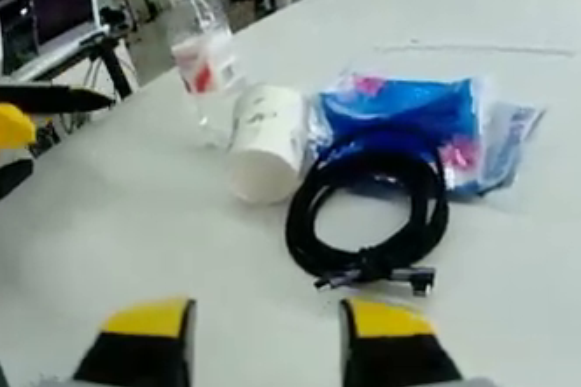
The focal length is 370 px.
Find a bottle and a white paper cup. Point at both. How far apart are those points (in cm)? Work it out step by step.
Bottle: at (200, 34), depth ≈ 32.4 cm
White paper cup: at (270, 112), depth ≈ 27.6 cm
Difference in the image plane ≈ 9.9 cm
Depth difference = 32.4 - 27.6 = 4.8 cm
Distance = √(difference in the image plane² + depth difference²) = √(9.9² + 4.8²) = 11.0 cm
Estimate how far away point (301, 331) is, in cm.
17.2
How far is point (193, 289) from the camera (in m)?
0.22
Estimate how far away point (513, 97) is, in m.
0.29
